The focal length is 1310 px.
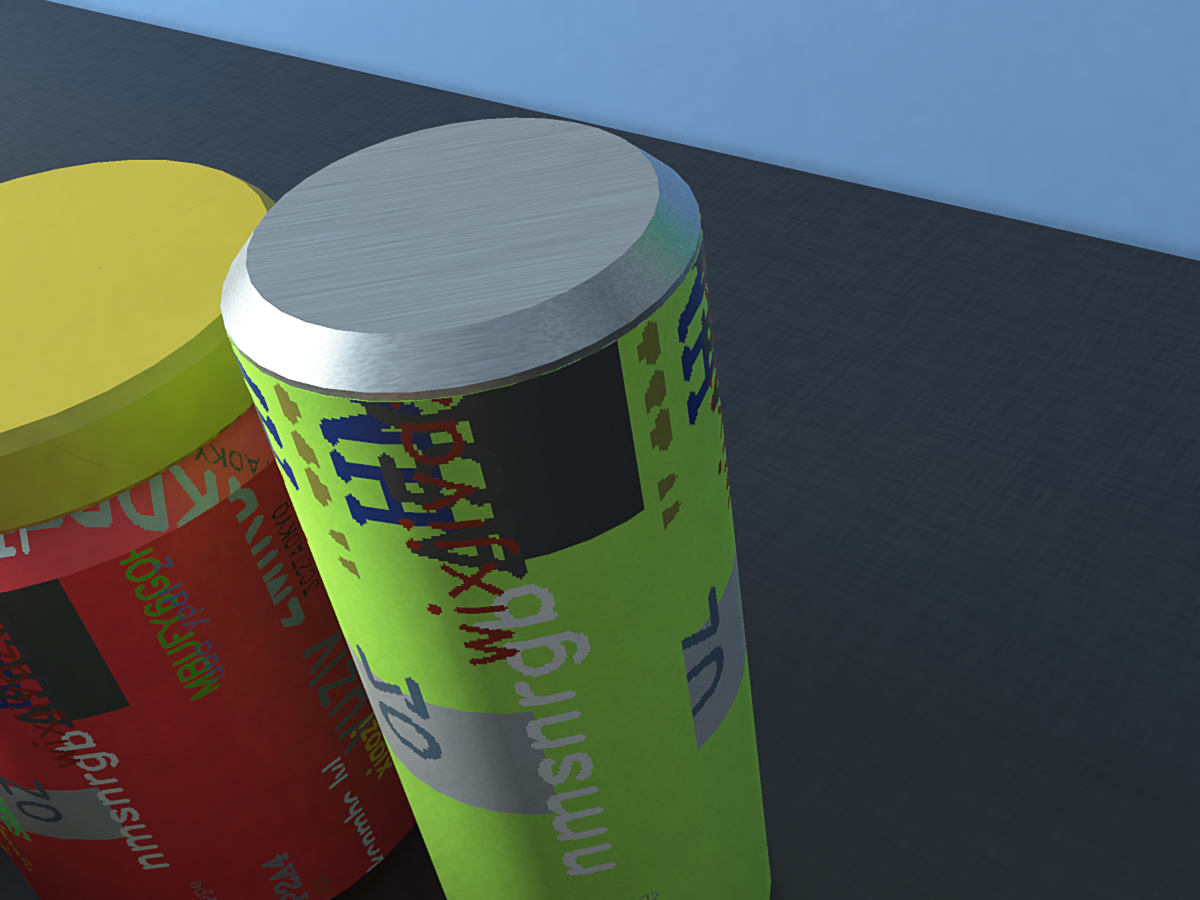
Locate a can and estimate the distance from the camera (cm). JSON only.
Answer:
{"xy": [519, 500], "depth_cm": 13.3}

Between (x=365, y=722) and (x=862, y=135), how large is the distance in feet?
0.880

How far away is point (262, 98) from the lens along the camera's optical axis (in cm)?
52.0

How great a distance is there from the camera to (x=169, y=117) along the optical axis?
518 millimetres

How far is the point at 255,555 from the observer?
0.184m

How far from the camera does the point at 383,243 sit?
13.8 centimetres

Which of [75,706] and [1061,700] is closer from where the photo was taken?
[75,706]

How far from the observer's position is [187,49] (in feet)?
1.884

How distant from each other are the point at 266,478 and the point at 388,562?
4.8 centimetres

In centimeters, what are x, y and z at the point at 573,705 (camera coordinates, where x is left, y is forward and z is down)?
(0.3, 15.3, 3.0)

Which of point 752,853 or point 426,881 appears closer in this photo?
point 752,853

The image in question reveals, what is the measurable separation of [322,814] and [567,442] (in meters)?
0.113

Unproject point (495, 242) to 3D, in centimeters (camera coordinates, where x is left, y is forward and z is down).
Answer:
(1.1, 13.5, -2.1)

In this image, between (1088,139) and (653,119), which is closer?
(1088,139)

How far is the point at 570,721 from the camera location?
15.5 cm

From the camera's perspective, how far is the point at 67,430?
16.2 centimetres

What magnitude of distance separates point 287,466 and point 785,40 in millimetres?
307

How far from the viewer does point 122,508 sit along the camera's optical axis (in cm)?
17.2
